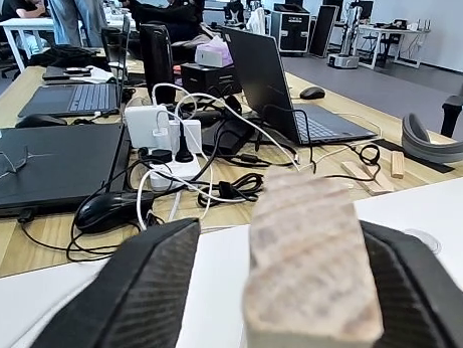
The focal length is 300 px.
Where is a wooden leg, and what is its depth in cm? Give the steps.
Pixel: (310, 304)
Edges: (243, 311), (377, 304)
Size in pixels = sqrt((377 - 243)^2 + (311 - 304)^2) = 134 px
Actual size ≈ 2.8 cm
Distance from the camera = focal length * actual size / size in pixels = 300 * 2.8 / 134 = 6.3 cm
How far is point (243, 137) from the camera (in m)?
0.735
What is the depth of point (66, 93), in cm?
95.7
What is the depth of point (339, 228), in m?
0.081
